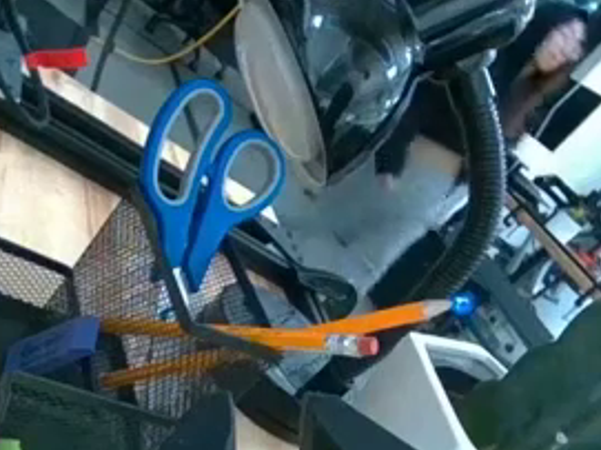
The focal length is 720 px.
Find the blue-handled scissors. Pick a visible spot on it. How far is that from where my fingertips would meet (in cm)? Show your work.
Where the fingertips would meet: at (281, 427), depth: about 10.9 cm
Blue-handled scissors: at (198, 213), depth: about 35.2 cm
Ahead = object depth - fingertip depth = 35.2 - 10.9 = 24.3 cm
Right of the fingertips: about -1.7 cm
Down from the fingertips: about -6.3 cm
Distance = sqrt(ahead^2 + right^2 + down^2) = sqrt(24.3^2 + (-1.7)^2 + (-6.3)^2) = 25.2 cm
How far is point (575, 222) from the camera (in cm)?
364.2
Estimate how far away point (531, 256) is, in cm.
365.7
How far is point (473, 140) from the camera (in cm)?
41.6
